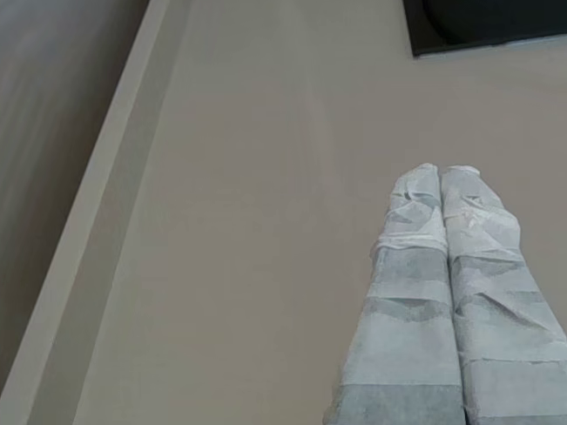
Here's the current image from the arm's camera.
Is the point at (261, 175) farther from the camera than the point at (548, 191), or is it the other way around? Tell me briefly.
Looks like the point at (261, 175).
Tell me how far into the scene the point at (173, 37) sits, measured from the camera. Tell me briefly.
Looks like 45.6 cm.
Depth to the point at (469, 6), please. Tell me briefly.
It's 39.6 cm away.
I want to know how far the point at (440, 56) is from the camera. Tell me briefly.
The point at (440, 56) sits about 37.4 cm away.
How much distance separates the camera from the point at (440, 37)? Tell me briefly.
Depth: 38.3 cm.
what depth is the point at (75, 31) at
Tell me briefly.
I'd estimate 42.2 cm.
